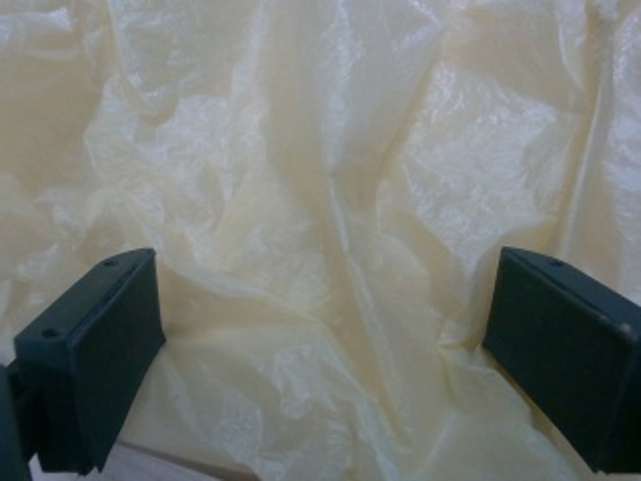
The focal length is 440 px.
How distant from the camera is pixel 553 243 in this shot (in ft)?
0.347

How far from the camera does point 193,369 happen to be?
91 mm

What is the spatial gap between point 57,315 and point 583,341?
0.085 m

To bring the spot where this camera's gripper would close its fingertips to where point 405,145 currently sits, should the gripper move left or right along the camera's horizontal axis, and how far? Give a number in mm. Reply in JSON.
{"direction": "right", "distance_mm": 24}

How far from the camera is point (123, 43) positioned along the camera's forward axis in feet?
0.470

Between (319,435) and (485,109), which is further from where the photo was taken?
(485,109)

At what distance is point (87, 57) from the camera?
142 millimetres

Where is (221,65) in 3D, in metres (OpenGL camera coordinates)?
(-0.034, 0.059, -0.145)

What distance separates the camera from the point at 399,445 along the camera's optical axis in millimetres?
88

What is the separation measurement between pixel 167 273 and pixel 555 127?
0.110 metres

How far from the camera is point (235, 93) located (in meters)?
0.139

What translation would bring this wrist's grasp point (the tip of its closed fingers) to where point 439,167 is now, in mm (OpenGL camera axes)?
(32, 26, -6)

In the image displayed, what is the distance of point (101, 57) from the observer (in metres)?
0.143

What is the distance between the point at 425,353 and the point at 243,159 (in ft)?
0.234

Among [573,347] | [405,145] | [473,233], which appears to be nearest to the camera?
[573,347]

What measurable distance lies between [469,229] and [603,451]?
0.050 metres

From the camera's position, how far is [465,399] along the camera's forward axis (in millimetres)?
94

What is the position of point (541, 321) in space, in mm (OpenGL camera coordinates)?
(41, -15, -84)

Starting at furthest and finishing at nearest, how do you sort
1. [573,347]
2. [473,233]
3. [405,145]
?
1. [405,145]
2. [473,233]
3. [573,347]

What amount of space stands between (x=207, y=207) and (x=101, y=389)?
0.059m

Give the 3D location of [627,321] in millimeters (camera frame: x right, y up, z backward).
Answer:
(47, -12, -70)

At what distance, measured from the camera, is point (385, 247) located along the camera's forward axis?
0.107m

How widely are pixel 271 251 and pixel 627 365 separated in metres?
0.069

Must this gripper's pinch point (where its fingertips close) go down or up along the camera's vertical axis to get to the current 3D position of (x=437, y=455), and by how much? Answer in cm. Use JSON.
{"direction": "down", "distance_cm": 3.6}

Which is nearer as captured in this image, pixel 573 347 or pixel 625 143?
pixel 573 347

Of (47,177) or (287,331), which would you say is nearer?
(287,331)

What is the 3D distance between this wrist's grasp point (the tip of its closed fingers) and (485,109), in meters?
0.069
